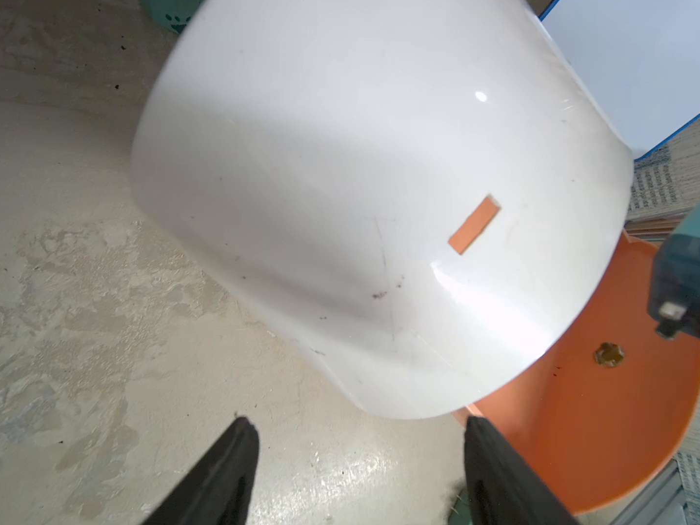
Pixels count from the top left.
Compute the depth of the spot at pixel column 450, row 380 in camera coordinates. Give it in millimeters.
I'd estimate 124 millimeters.

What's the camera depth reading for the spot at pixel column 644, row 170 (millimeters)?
The spot at pixel column 644, row 170 sits about 595 millimeters away.

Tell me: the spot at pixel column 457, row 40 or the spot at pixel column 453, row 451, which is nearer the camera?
The spot at pixel column 457, row 40 is nearer.

